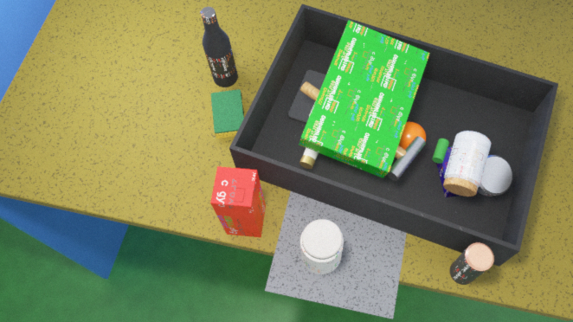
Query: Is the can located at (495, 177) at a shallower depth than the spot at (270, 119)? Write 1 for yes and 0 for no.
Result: 1
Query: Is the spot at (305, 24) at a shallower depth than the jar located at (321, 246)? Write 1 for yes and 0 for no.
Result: 0
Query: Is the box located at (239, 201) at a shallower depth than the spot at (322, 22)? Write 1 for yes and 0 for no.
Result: 1
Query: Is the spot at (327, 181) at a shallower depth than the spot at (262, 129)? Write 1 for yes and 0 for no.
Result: 1
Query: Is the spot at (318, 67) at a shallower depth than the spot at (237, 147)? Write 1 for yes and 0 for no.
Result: 0
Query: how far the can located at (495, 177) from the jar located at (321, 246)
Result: 40.1 cm
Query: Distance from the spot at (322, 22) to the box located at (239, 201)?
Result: 52.1 cm
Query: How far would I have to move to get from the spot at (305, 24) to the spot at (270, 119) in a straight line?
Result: 25.0 cm
